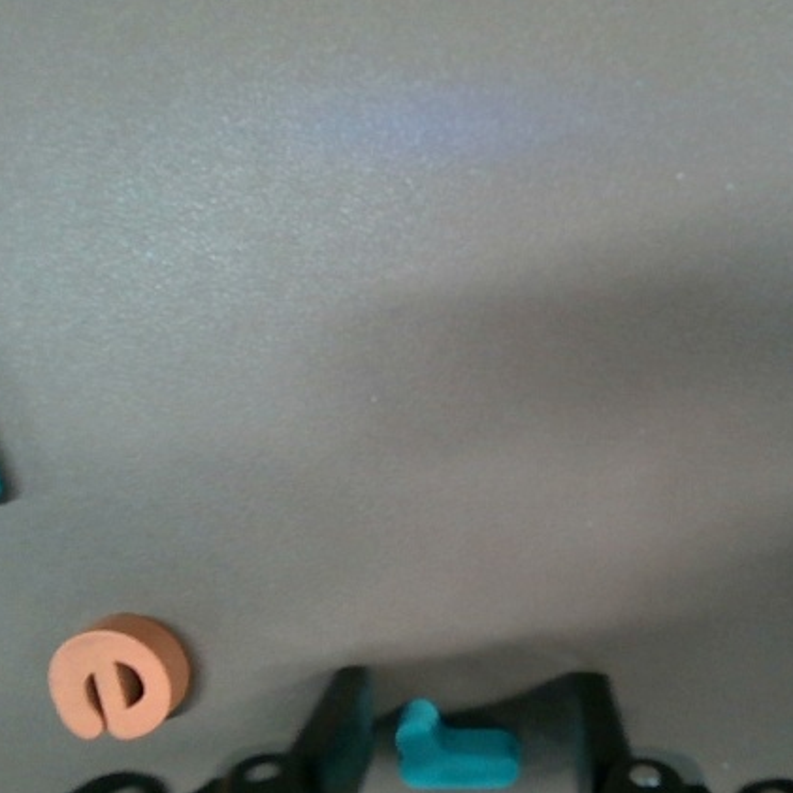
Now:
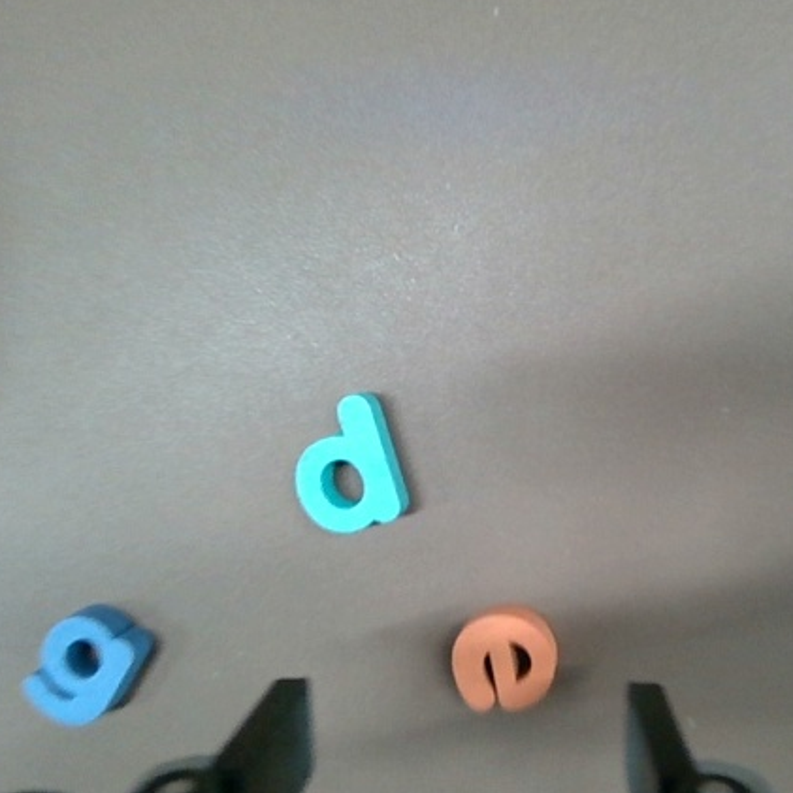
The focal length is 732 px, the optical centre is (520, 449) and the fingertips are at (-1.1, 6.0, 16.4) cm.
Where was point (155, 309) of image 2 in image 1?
out of view
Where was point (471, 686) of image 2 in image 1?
[73, 711]
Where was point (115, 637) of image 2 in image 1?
out of view
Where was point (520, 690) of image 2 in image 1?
[133, 715]
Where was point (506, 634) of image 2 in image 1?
[112, 652]
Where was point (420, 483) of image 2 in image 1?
[15, 465]
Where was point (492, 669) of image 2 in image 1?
[98, 692]
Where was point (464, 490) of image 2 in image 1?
[80, 476]
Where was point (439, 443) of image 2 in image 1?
[43, 417]
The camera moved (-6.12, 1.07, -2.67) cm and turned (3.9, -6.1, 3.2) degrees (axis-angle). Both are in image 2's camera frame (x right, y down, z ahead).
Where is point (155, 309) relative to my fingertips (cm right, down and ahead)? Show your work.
Same point in image 1: out of view, so can't triangulate
Depth ≈ 18.5 cm
Right of the camera = (x - centre x) * depth / focal length = (155 - 520) * 18.5 / 732 = -9.2 cm
Down from the camera = (y - centre y) * depth / focal length = (309 - 449) * 18.5 / 732 = -3.5 cm
From the fingertips = (right, down, depth) - fingertips = (-9.2, -3.5, 18.5) - (-1.1, 6.0, 16.4) = (-8.1, -9.5, 2.1) cm
Between the fingers? no
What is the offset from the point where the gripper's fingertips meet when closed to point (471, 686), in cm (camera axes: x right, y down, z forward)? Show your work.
Same point in image 1: (73, 711)
Lens distortion: small
With the camera's turn undone = (73, 711) rotated by (-3.9, 6.1, -3.2) degrees = (179, 774)
Shift in x = 179 - 471 = -292 px
Pixels from centre = 179 - 520 = -341 px
Depth = (focal length * move right - pixels from centre * move ahead) / shift = (732 * (-6.12) - (-341) * (-2.67)) / (-292) = (-4479.84 - 910.47) / (-292) = -5390.31 / (-292) = 18.5 cm
Right of the camera = (x - centre x) * depth / focal length = (471 - 520) * 18.5 / 732 = -1.2 cm
Down from the camera = (y - centre y) * depth / focal length = (686 - 449) * 18.5 / 732 = 6.0 cm
From the fingertips = (right, down, depth) - fingertips = (-1.2, 6.0, 18.5) - (-1.1, 6.0, 16.4) = (-0.1, 0.0, 2.1) cm
Between the fingers? no
